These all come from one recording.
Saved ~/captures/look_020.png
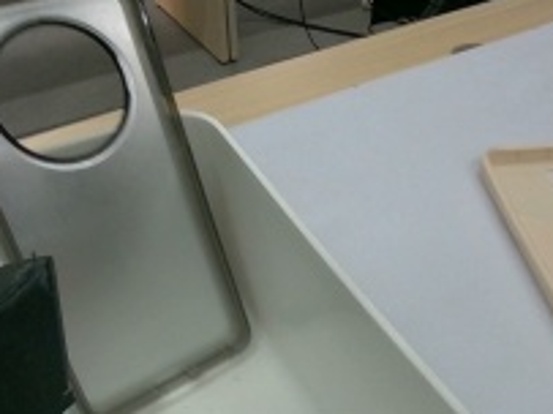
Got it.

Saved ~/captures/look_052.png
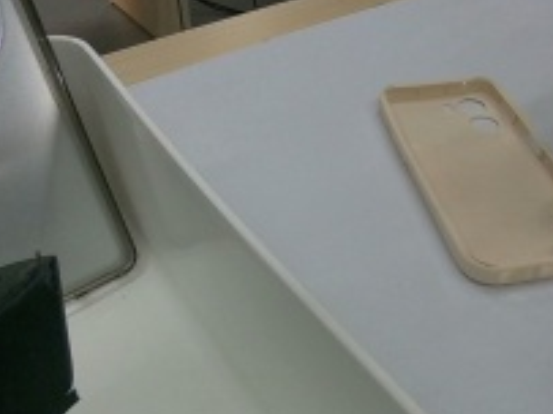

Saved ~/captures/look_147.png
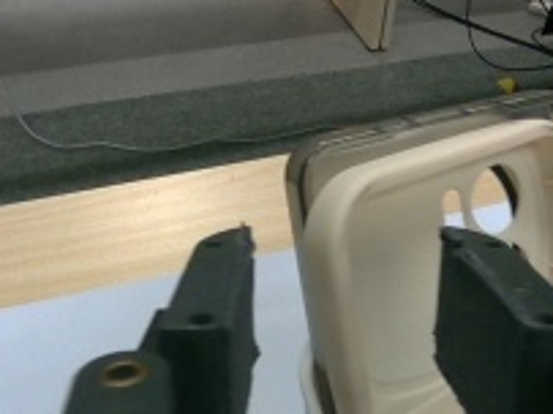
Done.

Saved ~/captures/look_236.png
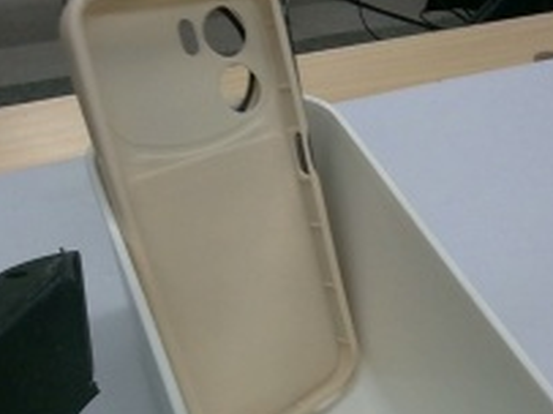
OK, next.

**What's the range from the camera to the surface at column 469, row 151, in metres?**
Estimated at 0.383 m.

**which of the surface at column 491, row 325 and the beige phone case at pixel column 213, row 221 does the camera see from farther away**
Probably the beige phone case at pixel column 213, row 221.

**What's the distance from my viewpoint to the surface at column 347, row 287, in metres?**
Approximately 0.251 m.

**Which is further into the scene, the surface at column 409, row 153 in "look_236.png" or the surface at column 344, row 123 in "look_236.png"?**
That's the surface at column 409, row 153 in "look_236.png".

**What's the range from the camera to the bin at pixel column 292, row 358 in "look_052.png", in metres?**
0.171 m, roughly.

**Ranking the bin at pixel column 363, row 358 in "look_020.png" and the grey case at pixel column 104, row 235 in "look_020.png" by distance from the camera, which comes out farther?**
That would be the grey case.

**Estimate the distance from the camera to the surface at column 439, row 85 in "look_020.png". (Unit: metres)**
The camera is 0.456 m from the surface at column 439, row 85 in "look_020.png".

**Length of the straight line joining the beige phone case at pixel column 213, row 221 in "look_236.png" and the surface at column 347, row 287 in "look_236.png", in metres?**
It comes to 0.069 m.

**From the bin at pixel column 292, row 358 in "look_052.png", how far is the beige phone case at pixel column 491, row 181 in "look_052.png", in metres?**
About 0.203 m apart.

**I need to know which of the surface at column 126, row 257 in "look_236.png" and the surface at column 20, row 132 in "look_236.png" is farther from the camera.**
The surface at column 20, row 132 in "look_236.png", I'd say.

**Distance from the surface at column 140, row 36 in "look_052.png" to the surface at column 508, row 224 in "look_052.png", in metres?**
That's roughly 1.858 m.

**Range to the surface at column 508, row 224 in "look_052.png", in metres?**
Close to 0.300 m.

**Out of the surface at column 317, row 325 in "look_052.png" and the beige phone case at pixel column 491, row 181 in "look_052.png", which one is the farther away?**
It would be the beige phone case at pixel column 491, row 181 in "look_052.png".

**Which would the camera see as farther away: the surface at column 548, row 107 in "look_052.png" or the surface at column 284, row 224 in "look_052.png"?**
It would be the surface at column 548, row 107 in "look_052.png".

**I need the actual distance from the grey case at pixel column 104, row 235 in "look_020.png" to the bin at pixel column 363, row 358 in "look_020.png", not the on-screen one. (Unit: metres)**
About 0.115 m apart.

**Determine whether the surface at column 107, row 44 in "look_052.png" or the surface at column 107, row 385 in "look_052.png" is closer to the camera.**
The surface at column 107, row 385 in "look_052.png" is closer to the camera.

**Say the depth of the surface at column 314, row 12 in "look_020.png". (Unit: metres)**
The surface at column 314, row 12 in "look_020.png" sits about 2.108 m away.

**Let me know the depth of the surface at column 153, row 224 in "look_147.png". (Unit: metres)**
0.348 m.

